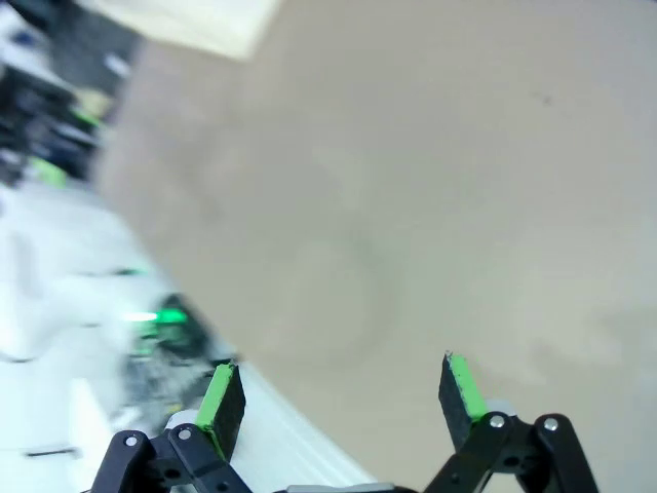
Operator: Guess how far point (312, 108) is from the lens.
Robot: 431mm
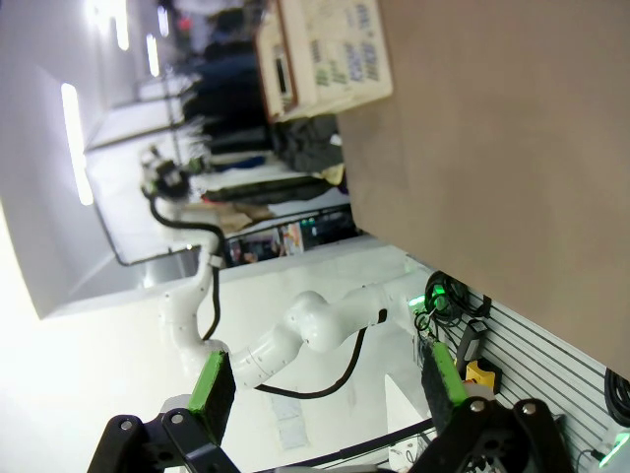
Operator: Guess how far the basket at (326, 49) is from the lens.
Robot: 600mm
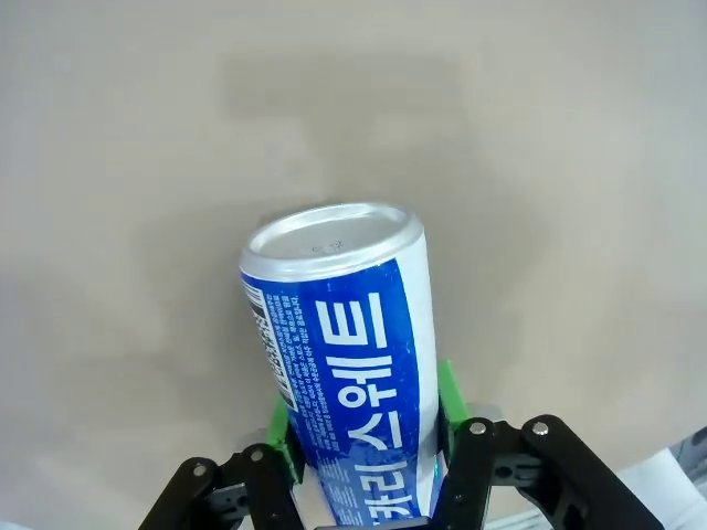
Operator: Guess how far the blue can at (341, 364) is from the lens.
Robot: 101mm
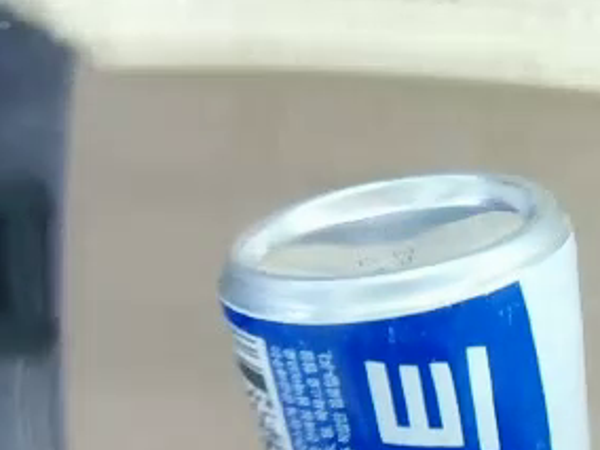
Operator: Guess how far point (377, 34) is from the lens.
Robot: 394mm
